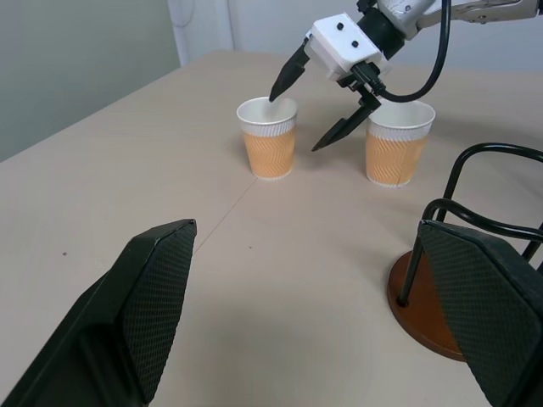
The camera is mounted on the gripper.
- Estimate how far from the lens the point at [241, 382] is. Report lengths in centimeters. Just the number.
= 24.0
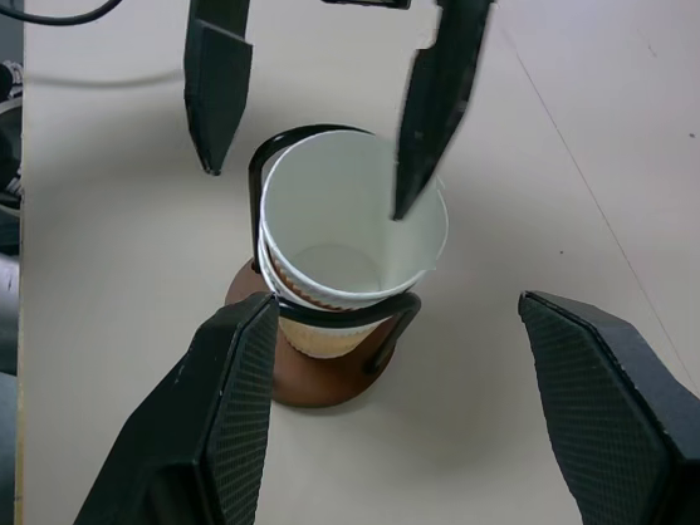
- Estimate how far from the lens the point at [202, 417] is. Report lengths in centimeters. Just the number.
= 6.3
